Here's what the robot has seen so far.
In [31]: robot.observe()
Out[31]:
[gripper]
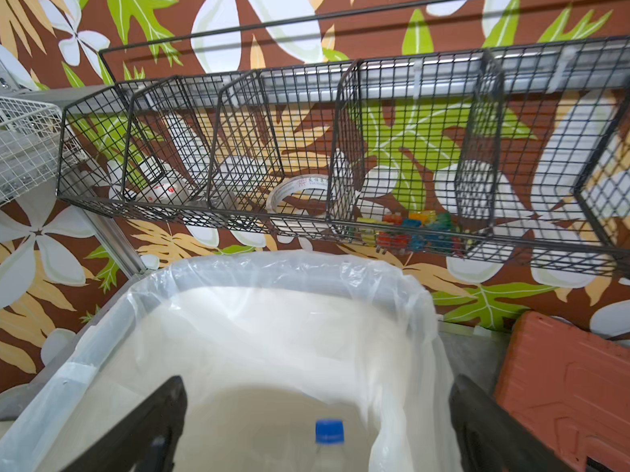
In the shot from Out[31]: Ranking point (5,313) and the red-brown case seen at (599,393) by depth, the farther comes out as point (5,313).
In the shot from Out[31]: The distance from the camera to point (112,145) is 0.49 metres.
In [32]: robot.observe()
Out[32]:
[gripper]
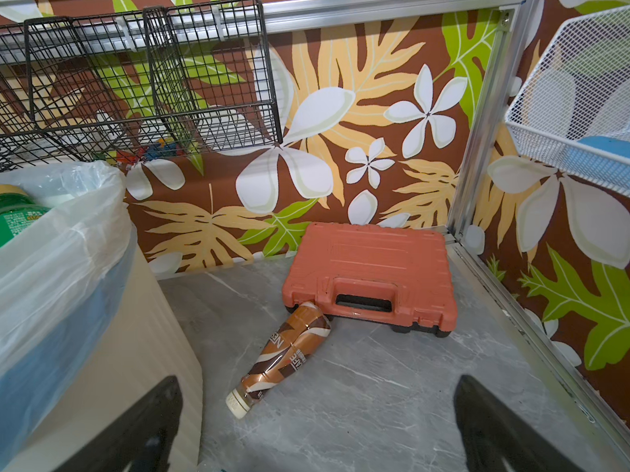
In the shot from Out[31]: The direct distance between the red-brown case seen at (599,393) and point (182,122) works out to 0.65 metres.
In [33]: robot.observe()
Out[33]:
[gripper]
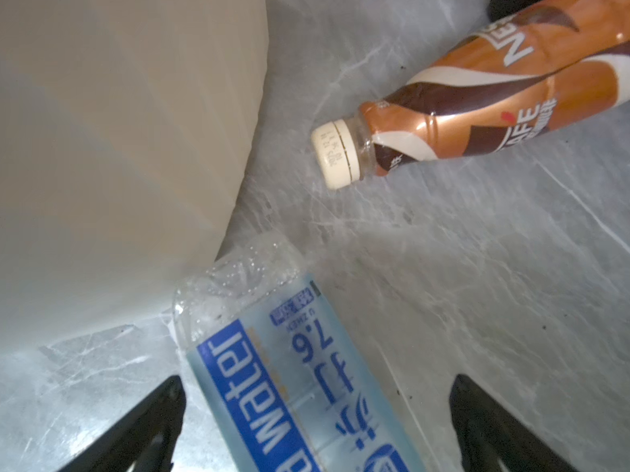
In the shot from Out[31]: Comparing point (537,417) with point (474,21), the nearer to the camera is point (474,21).
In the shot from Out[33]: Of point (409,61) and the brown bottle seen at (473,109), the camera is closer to the brown bottle seen at (473,109).
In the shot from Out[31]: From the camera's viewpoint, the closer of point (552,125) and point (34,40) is point (552,125).
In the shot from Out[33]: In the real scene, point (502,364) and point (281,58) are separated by 0.22 metres, point to point.
